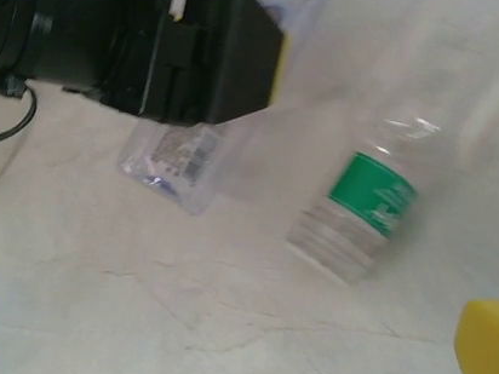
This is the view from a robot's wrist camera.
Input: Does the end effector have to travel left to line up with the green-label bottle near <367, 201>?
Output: no
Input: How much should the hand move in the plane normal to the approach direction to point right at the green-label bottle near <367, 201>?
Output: 2.7 in to the right; 1.8 in down
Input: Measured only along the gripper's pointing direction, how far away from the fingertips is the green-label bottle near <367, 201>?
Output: 4.6 in
